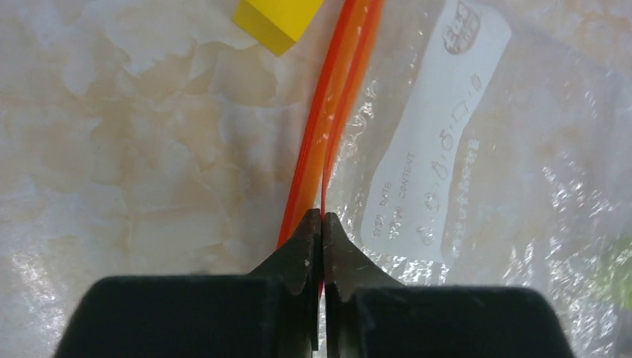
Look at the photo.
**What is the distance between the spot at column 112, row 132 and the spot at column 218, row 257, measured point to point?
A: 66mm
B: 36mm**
A: 66mm

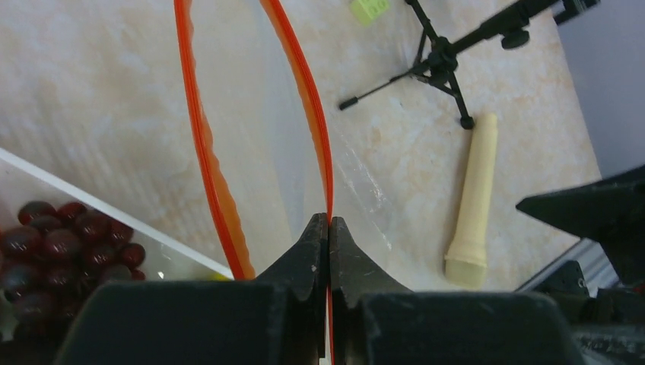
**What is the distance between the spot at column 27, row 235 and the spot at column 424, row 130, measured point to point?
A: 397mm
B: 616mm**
A: 397mm

